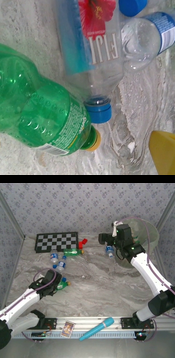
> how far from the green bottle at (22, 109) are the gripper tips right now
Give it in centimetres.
3.8
